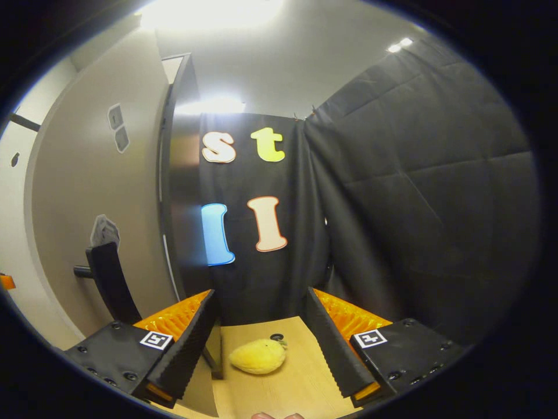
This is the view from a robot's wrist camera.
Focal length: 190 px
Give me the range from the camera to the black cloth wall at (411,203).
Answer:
53.5cm
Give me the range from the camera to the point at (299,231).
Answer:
103.0cm
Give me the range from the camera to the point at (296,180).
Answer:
111.6cm
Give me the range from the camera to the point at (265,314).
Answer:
88.0cm
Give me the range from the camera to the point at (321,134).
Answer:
104.5cm
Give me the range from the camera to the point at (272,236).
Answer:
96.3cm
